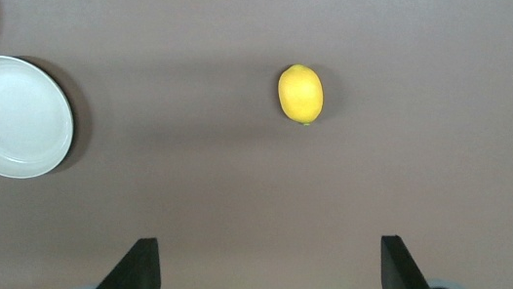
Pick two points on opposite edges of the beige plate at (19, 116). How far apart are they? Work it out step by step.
Real size: about 19.3 cm
Edges: (27, 61), (27, 178)
Apparent size = 178 - 61 = 117 px
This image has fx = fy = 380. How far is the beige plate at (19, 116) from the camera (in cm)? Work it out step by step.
Depth = focal length * real size / apparent size = 380 * 19.3 / 117 = 62.7 cm
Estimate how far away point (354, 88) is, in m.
0.576
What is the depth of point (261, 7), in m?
0.551
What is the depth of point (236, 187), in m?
0.625
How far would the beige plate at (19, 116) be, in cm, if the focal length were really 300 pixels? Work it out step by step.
Depth = focal length * real size / apparent size = 300 * 19.3 / 117 = 49.5 cm
